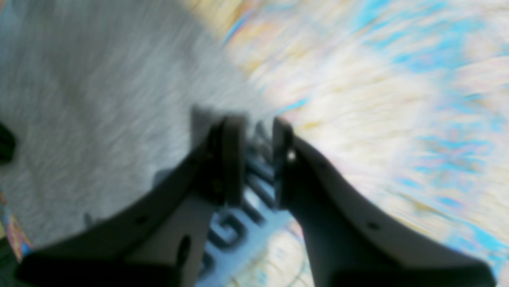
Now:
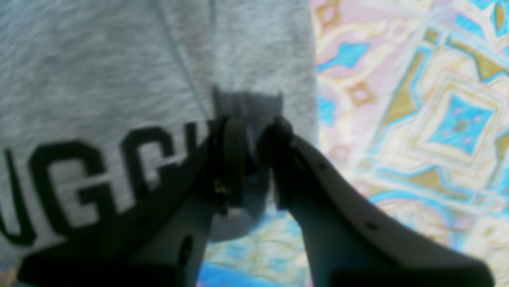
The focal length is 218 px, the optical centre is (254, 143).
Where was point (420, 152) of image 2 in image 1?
hidden
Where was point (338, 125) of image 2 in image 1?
hidden
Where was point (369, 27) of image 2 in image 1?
hidden
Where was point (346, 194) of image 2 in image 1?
on the gripper
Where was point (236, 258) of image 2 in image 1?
out of view
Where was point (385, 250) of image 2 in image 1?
on the gripper
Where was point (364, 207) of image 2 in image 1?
on the gripper
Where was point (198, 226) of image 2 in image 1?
on the gripper
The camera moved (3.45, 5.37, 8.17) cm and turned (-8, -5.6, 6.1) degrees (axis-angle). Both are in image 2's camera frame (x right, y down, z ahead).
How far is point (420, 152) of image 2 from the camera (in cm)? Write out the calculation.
Match in image 1: hidden, so can't triangulate
Depth by eye ≈ 11.3 cm
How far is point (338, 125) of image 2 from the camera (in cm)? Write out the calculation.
Match in image 1: hidden, so can't triangulate
Depth by eye ≈ 11.0 cm
